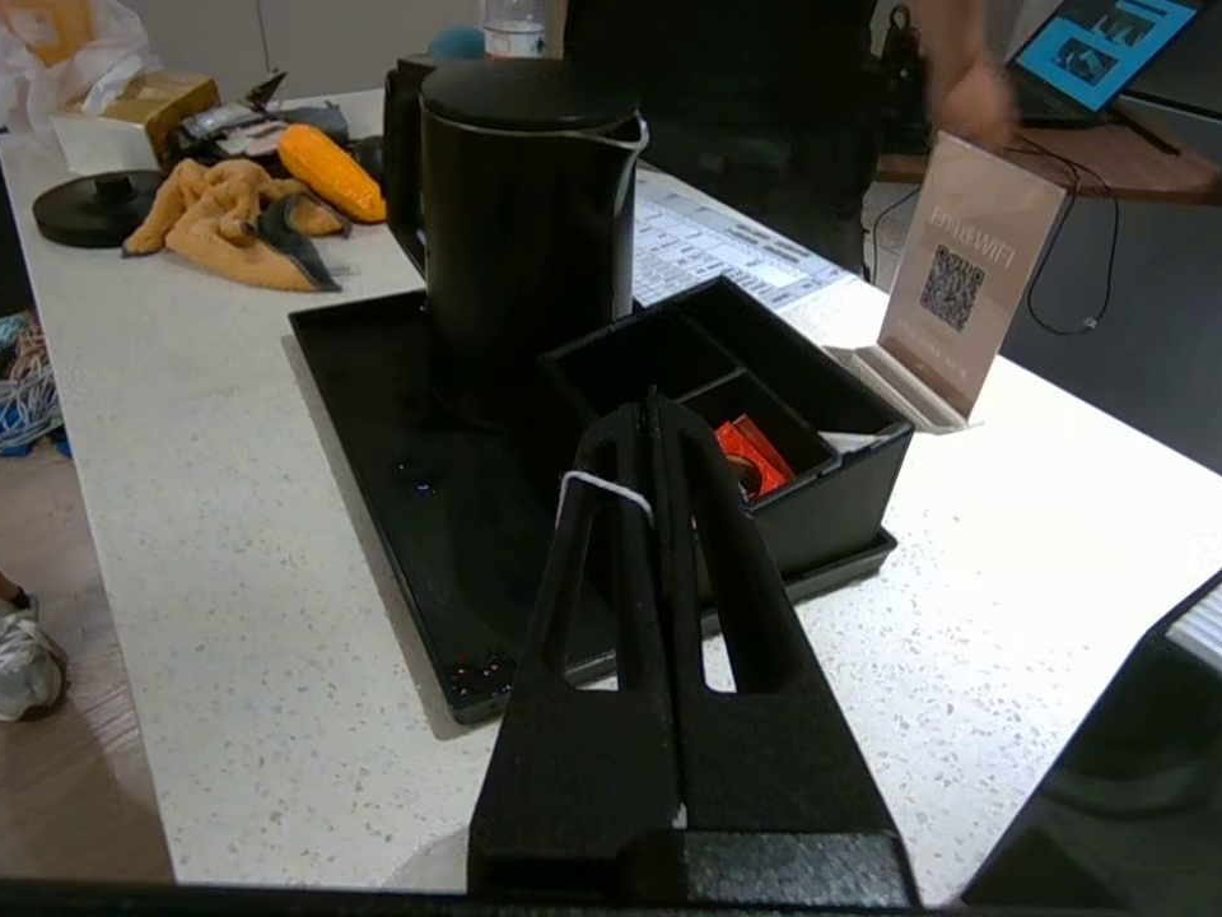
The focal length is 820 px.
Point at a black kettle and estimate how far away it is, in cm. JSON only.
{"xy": [516, 142], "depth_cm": 40.7}
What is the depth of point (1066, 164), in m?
1.048
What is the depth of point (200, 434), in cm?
51.5
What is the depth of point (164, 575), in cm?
42.2
